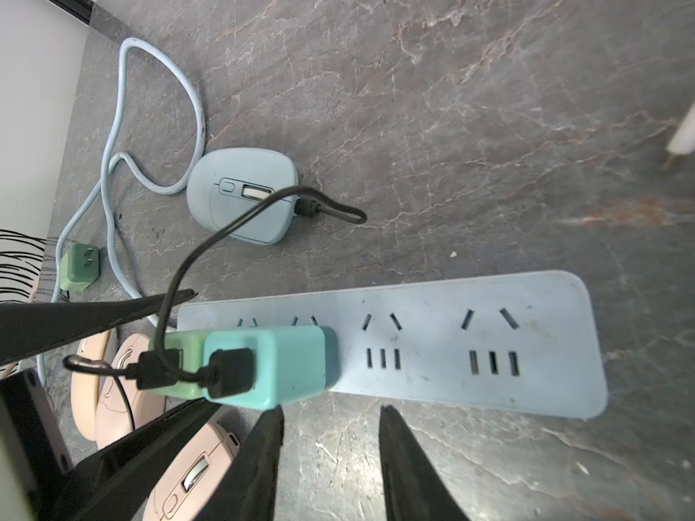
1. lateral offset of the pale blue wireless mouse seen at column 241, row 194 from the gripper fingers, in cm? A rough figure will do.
Left by 6 cm
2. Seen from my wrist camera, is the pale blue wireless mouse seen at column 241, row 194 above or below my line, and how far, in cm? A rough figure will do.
Up by 3 cm
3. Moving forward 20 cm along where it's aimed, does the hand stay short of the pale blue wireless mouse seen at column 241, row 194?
No
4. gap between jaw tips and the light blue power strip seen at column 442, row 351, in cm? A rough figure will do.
5 cm
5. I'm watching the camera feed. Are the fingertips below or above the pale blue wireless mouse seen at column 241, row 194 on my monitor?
Below
